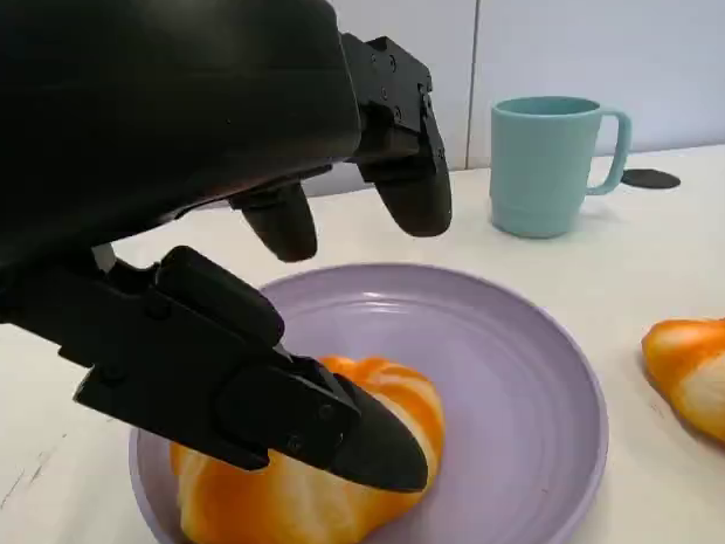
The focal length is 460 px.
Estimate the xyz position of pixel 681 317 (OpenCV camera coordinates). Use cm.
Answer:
(19.5, 2.8, 27.7)

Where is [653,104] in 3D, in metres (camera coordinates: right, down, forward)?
(0.329, -0.190, 0.512)

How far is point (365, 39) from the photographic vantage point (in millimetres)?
432

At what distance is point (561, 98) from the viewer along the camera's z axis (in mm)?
364

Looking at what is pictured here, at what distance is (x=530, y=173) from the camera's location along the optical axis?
344mm

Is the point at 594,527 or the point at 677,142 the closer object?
the point at 594,527

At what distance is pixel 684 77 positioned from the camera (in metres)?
0.496

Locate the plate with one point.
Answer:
[513,387]

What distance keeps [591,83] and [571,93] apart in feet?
0.073

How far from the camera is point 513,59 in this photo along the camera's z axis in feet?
1.511

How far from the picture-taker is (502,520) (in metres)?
0.172

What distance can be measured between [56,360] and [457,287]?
246 mm

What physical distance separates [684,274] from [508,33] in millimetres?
280

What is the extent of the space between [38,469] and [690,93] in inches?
26.21

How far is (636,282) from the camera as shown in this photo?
1.027 ft

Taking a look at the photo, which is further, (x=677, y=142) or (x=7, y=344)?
(x=677, y=142)

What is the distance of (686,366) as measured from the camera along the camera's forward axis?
0.675ft

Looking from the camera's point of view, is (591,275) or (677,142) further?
(677,142)
